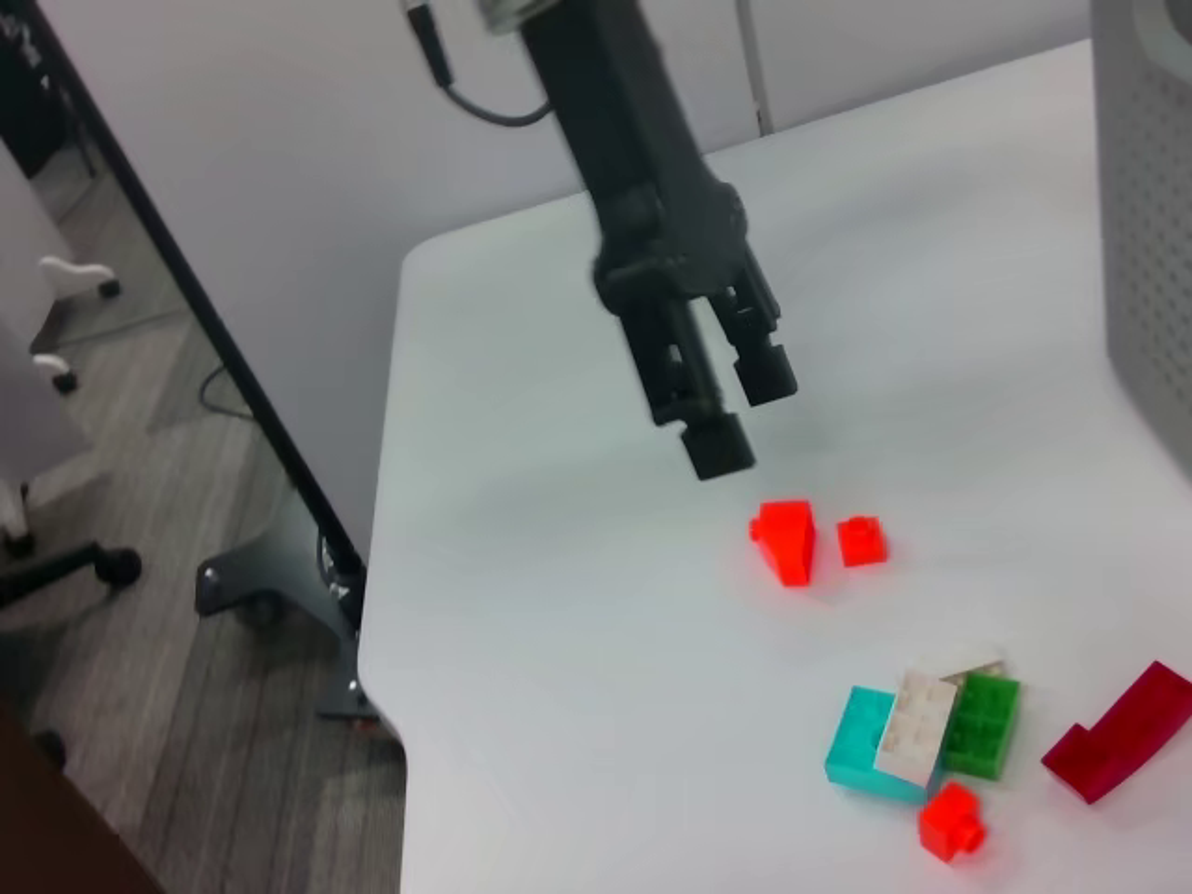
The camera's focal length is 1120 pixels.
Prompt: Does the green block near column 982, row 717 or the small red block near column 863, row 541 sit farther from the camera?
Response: the small red block

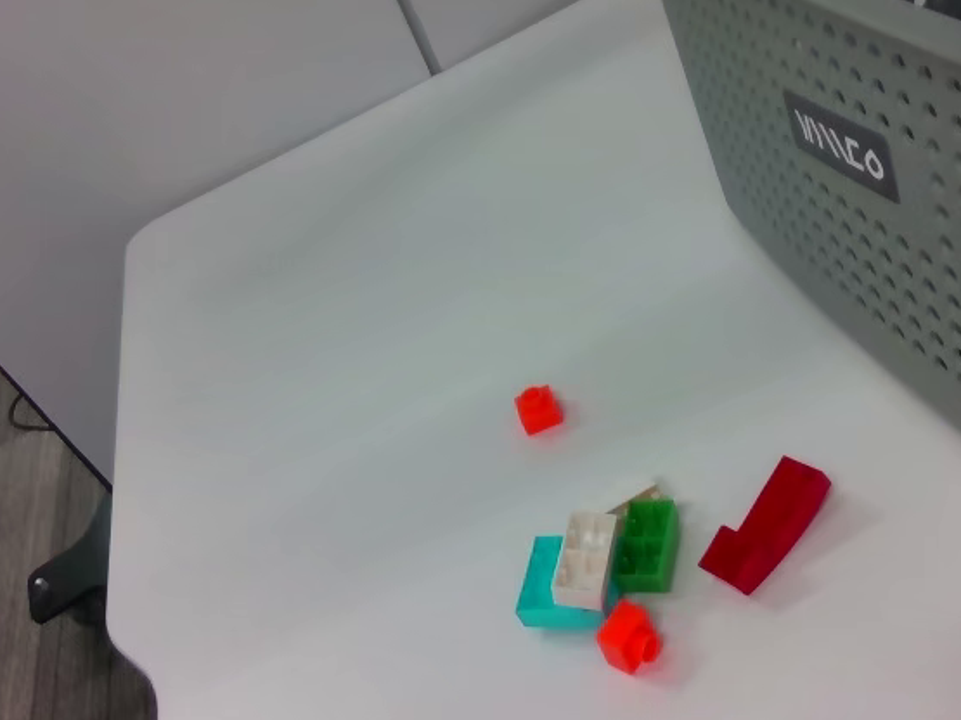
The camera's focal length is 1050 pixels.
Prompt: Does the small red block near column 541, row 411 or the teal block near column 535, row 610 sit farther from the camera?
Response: the small red block

